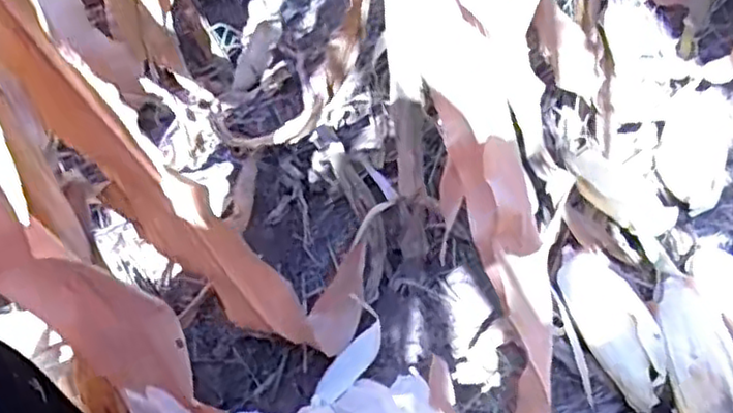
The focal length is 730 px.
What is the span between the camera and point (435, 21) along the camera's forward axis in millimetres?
626

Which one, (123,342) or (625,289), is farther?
(625,289)

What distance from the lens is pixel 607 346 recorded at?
76.2 cm

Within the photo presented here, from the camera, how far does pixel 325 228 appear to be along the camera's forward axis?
949 mm

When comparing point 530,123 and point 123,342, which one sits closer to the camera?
point 123,342

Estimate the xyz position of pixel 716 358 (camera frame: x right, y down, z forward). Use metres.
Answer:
(0.350, 0.152, 0.720)

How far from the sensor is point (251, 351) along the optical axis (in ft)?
2.884

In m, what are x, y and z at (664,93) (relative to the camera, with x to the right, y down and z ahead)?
(0.447, -0.169, 1.090)

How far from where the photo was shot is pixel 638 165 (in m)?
0.963

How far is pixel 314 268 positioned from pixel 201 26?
0.466 m

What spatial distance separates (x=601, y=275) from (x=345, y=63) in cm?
36.8

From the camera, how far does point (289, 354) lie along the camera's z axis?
2.915 feet

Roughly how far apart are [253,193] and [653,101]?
1.978 feet

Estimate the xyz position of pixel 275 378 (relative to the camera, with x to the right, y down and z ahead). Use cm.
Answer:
(-10.9, 20.6, 88.0)

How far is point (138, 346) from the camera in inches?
21.07

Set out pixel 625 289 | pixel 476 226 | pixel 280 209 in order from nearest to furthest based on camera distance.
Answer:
pixel 476 226
pixel 625 289
pixel 280 209

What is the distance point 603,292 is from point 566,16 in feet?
1.034

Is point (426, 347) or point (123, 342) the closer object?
point (123, 342)

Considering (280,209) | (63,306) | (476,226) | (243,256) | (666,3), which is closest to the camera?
(63,306)

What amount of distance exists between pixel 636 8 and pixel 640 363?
25.12 inches

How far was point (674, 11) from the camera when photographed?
1165mm

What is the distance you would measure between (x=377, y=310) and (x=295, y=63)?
1.438ft

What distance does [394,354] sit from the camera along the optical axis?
0.866 meters
